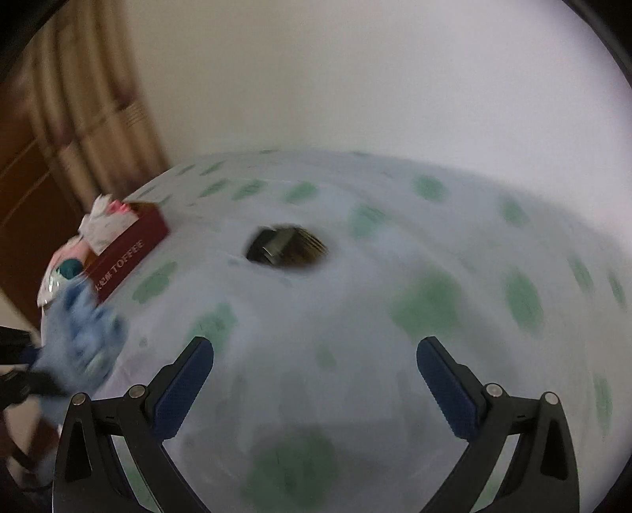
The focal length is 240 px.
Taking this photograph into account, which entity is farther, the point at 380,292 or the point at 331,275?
the point at 331,275

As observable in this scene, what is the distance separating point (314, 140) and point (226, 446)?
0.49m

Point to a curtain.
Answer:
[79,99]

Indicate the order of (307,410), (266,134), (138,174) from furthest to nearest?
1. (138,174)
2. (266,134)
3. (307,410)

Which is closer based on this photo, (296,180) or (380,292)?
(380,292)

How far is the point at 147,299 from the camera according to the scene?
22.5cm

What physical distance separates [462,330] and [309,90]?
43.9 cm

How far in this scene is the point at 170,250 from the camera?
28.8 centimetres

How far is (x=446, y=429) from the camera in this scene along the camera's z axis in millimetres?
110

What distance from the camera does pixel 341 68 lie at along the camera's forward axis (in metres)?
0.30

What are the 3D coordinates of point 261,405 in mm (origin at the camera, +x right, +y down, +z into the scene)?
(-35, 92, 141)

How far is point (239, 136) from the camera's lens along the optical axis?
523 millimetres

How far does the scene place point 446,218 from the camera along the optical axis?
256mm

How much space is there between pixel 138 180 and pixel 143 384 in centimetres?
92.0

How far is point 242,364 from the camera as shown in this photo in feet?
0.54

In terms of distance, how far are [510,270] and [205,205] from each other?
43.1 centimetres

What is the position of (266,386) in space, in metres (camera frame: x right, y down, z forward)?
(-0.033, 0.081, 0.151)

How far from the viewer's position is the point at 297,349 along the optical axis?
0.17 metres
